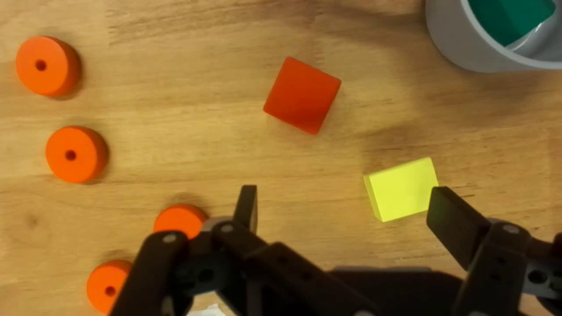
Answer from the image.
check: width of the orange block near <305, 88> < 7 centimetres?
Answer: yes
